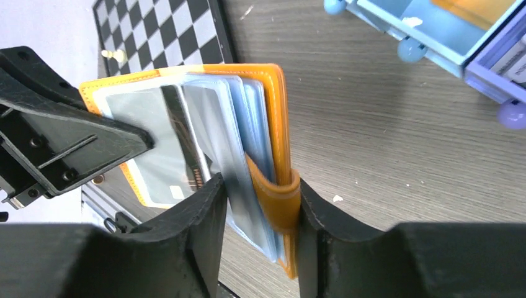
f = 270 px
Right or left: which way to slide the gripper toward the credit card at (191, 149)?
Left

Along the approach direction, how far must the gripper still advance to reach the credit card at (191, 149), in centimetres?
About 2.6 cm

